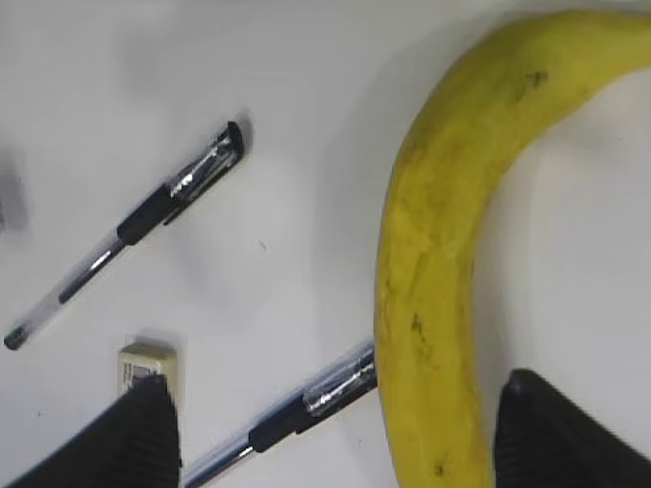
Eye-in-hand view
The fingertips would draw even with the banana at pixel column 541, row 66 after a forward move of 0.087 m.
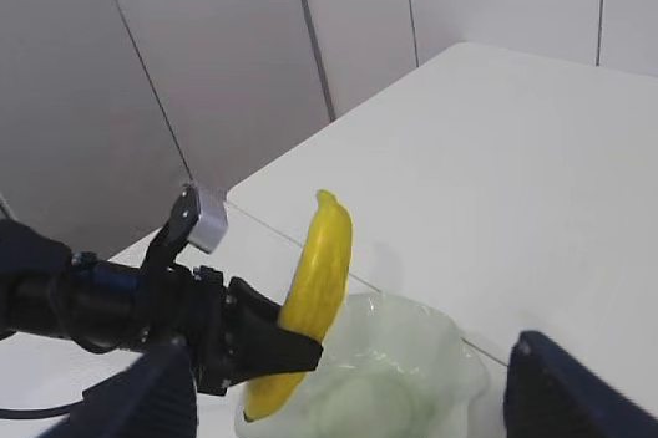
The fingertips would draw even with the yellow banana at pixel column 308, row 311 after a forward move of 0.283 m.
